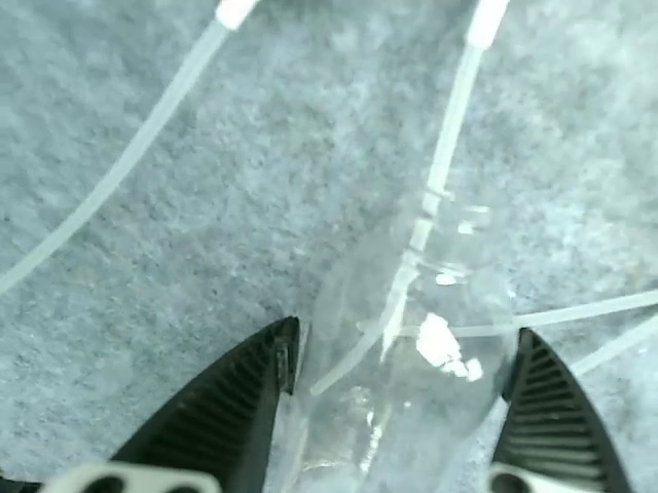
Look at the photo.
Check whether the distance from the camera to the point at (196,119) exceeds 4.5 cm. Yes.
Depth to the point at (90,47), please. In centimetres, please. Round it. About 10 cm.
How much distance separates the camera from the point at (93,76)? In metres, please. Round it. About 0.10 m.
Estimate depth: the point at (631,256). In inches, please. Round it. About 4 in.
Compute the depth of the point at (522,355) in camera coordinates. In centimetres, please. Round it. About 11 cm.
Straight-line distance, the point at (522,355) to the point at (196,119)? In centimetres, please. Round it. About 9 cm.
